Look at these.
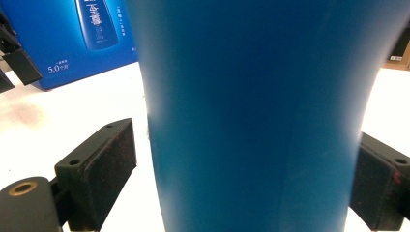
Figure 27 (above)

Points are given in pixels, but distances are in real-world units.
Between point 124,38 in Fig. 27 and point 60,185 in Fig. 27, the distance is 17.4in.
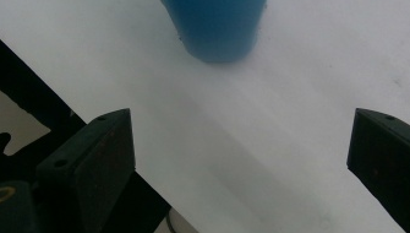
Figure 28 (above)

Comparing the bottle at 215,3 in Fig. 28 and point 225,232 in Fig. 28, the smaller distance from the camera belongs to the bottle at 215,3 in Fig. 28.
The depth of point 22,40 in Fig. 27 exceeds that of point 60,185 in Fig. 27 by 10.0in.
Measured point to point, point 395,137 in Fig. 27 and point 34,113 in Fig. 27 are 16.6in apart.
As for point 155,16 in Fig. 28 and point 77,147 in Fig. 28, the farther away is point 155,16 in Fig. 28.
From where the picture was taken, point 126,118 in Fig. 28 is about 3.7in away.
